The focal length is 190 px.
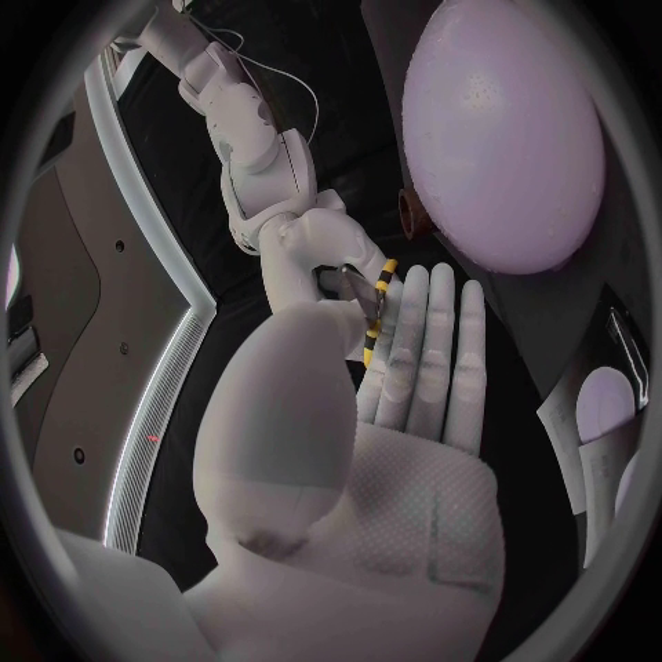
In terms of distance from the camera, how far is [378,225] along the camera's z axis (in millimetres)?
1114

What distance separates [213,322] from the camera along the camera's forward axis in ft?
4.81

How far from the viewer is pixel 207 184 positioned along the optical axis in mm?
985

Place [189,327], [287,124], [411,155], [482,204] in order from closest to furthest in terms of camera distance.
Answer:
[482,204] < [411,155] < [287,124] < [189,327]

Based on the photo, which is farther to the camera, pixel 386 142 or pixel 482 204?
pixel 386 142

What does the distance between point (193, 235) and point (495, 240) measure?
1.71 m

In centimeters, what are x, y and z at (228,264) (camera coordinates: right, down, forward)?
(-86.5, -44.2, 136.0)

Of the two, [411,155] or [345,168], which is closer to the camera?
[411,155]

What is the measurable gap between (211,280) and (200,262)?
0.542ft

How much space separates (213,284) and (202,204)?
0.58 m

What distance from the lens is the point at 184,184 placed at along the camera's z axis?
3.060 ft

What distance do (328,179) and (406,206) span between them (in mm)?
941

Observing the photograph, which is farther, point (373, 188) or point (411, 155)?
point (373, 188)

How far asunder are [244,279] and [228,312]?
26.6 centimetres

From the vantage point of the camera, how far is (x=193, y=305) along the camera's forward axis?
1.29 metres

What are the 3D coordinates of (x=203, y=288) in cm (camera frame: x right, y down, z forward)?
(-113.8, -29.6, 139.1)

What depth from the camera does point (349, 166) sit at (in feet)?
3.27

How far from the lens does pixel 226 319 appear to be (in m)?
1.39

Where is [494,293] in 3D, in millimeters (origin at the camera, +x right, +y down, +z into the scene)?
(269, -51, 242)

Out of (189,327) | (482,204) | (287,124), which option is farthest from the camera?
(189,327)

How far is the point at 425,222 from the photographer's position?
0.29 metres

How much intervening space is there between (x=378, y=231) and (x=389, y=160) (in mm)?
375

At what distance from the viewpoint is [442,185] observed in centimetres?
9.2
